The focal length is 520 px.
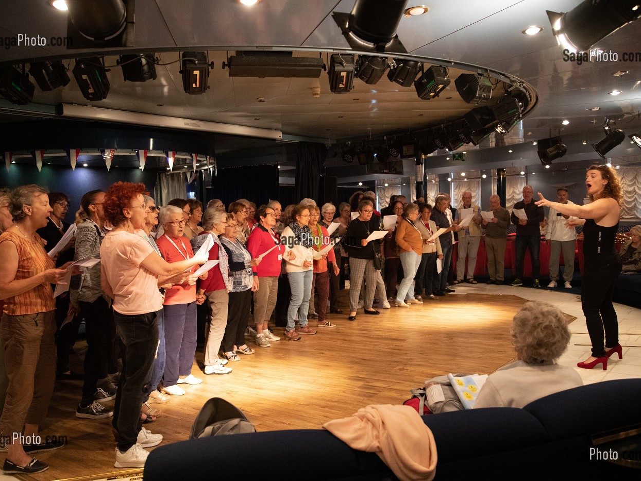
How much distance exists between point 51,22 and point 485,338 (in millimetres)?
5124

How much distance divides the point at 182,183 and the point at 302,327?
8.12 meters

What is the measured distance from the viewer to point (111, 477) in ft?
9.10

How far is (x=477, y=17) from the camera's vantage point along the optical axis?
14.1ft

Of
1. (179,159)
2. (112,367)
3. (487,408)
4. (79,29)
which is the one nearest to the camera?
(487,408)

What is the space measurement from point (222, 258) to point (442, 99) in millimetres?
4884

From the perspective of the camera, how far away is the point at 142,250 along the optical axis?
280 cm

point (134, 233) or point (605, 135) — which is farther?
point (605, 135)

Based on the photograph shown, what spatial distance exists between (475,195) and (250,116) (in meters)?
10.8

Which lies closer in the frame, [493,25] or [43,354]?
[43,354]

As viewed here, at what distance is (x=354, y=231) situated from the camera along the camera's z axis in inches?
274

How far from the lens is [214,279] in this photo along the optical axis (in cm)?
460

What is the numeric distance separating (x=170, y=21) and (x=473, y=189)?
594 inches

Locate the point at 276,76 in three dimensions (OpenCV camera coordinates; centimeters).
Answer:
(-44, -164, 517)

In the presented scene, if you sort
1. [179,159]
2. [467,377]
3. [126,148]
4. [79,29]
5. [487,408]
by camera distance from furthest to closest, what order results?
1. [179,159]
2. [126,148]
3. [79,29]
4. [467,377]
5. [487,408]

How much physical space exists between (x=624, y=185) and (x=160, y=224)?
1376 cm

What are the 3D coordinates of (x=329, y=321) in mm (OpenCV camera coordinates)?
(108, 1042, 6607)

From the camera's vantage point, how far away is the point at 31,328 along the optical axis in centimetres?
296

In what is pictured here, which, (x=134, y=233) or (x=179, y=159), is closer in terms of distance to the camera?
(x=134, y=233)

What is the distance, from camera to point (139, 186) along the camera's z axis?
294cm

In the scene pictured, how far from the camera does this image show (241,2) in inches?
159

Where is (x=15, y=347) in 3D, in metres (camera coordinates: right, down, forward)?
(-1.74, 0.61, 2.93)

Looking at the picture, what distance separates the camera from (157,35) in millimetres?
4411
